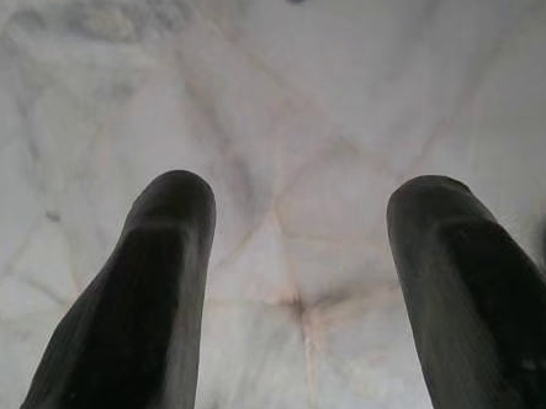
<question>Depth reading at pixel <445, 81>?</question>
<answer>625 mm.</answer>
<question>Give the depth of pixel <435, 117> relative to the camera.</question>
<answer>631 mm.</answer>
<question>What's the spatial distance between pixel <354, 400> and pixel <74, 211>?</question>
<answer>525 mm.</answer>
